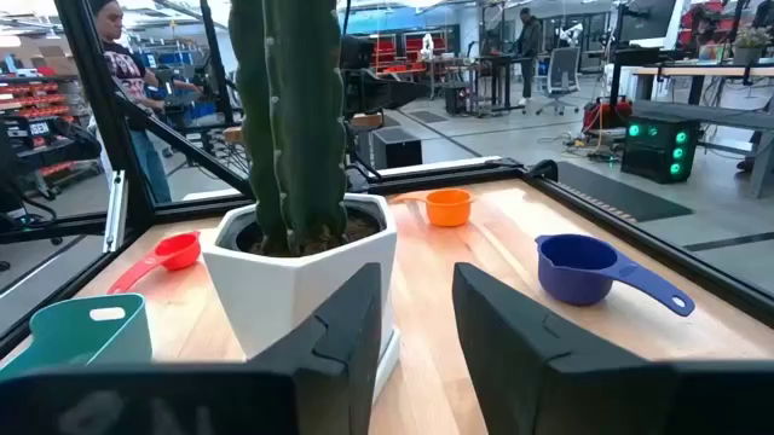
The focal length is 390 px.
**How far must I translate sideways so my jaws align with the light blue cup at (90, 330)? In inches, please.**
11.7 left

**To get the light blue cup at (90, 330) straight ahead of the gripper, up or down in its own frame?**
down

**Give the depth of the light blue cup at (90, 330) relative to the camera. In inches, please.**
14.7

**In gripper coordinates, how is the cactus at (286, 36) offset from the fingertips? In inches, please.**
2.6 left; 2.9 up; 5.5 forward

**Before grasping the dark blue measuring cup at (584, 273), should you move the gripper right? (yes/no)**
yes

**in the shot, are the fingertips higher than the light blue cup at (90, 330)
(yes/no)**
yes

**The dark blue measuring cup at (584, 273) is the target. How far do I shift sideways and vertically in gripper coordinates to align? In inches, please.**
6.9 right; 4.9 down

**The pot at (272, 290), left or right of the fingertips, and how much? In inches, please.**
3.1 left

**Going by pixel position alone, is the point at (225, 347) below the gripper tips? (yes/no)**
yes

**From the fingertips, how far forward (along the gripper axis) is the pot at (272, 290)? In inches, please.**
4.3

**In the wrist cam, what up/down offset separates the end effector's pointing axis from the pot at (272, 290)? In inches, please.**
2.8 down

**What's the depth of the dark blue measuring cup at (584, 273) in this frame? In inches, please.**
14.4

